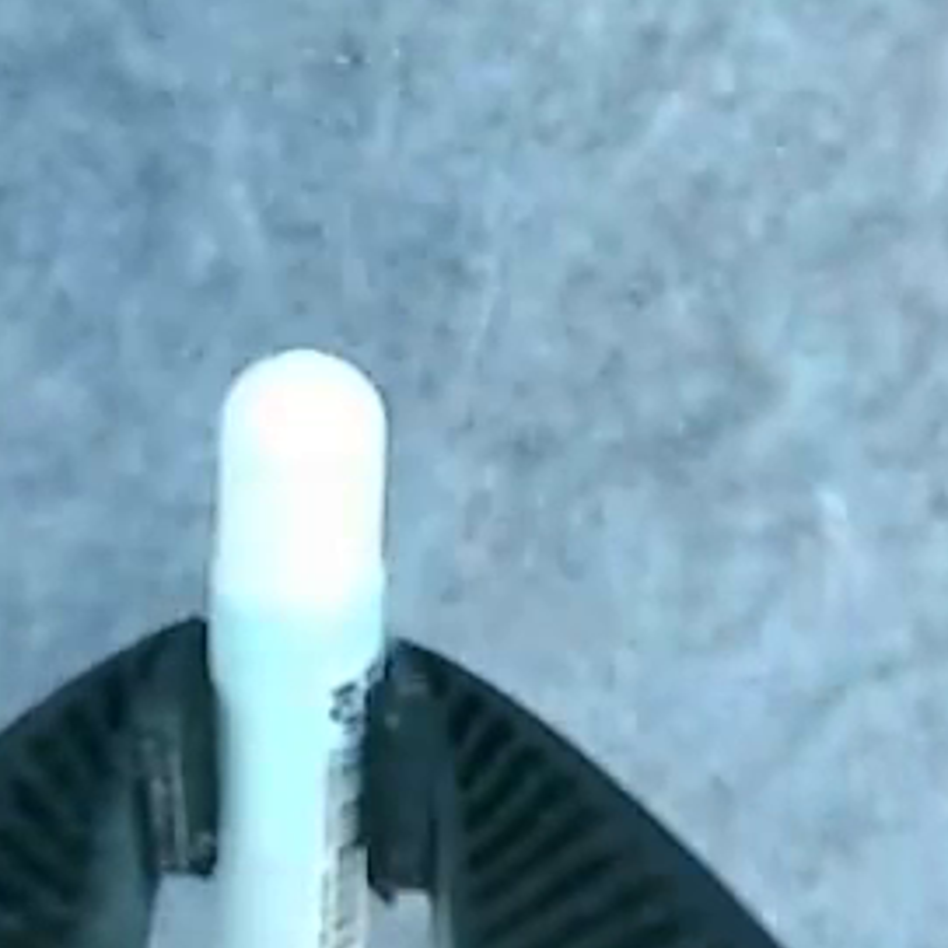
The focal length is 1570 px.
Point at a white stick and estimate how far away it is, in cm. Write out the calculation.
Position in the image: (299, 634)
Edges: (220, 779), (357, 780)
Span in pixels = sqrt((357 - 220)**2 + (780 - 779)**2) = 137 px
Actual span ~ 1.1 cm
Distance = focal length * actual span / span in pixels = 1570 * 1.1 / 137 = 12.6 cm
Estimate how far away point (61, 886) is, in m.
0.098
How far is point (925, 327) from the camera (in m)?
0.160
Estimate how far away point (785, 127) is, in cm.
15.3
